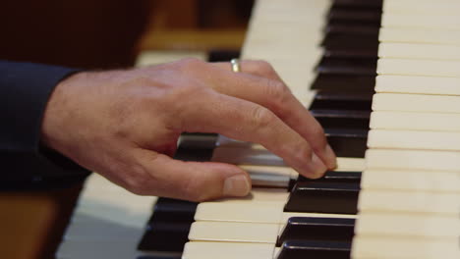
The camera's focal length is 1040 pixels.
| further back: the surface at [385, 183] or the surface at [108, 115] | the surface at [108, 115] |
| depth to the surface at [303, 129] | 0.638 m |
| measured depth of the white piano key at [252, 213] | 0.605 m |
| the white piano key at [252, 213] distance from the black piano key at [323, 197] | 0.043 m |
| the black piano key at [323, 197] depth (from camera) | 0.604 m |
| the surface at [250, 121] to the surface at [108, 115] straight line | 0.091 m |
| the surface at [250, 121] z-depth | 0.616 m |
